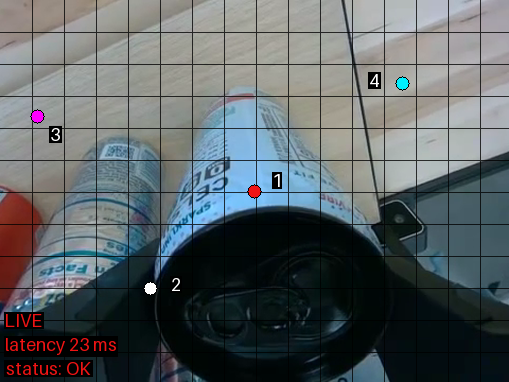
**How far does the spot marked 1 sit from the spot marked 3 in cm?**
18 centimetres.

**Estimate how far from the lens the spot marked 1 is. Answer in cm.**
8 centimetres.

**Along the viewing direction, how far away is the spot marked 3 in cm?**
19 centimetres.

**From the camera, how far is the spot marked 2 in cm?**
8 centimetres.

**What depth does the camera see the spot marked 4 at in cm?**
27 centimetres.

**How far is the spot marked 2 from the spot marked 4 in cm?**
26 centimetres.

